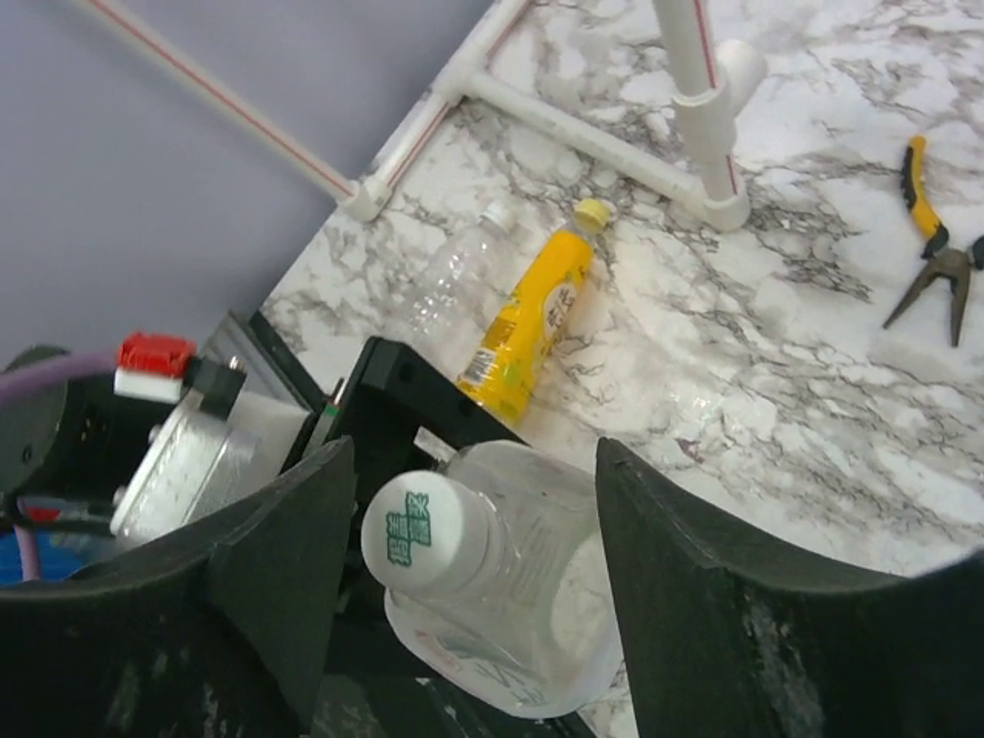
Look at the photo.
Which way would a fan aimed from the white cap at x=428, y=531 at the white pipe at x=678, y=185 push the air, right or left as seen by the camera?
right
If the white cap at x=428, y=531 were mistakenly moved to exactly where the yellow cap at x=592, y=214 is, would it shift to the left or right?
right
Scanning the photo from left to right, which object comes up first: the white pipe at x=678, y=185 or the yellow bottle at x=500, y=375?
the yellow bottle
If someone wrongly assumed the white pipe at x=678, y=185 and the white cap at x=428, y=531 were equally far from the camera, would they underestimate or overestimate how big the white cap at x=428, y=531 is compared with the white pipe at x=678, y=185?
overestimate
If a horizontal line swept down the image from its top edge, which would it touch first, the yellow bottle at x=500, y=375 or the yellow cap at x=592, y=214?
the yellow cap
